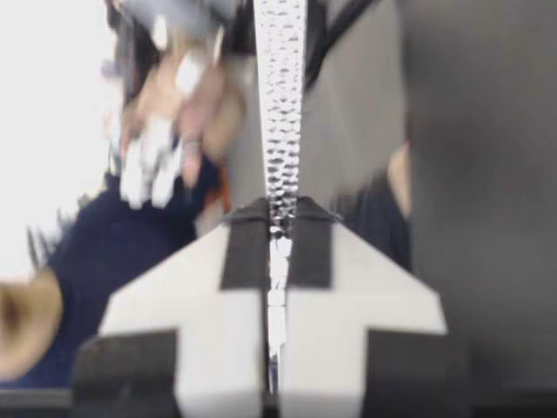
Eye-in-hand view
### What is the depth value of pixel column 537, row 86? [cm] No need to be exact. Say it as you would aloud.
forty-one centimetres

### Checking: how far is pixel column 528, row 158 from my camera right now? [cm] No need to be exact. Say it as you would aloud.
forty-one centimetres

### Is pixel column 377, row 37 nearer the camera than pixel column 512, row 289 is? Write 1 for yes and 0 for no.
0

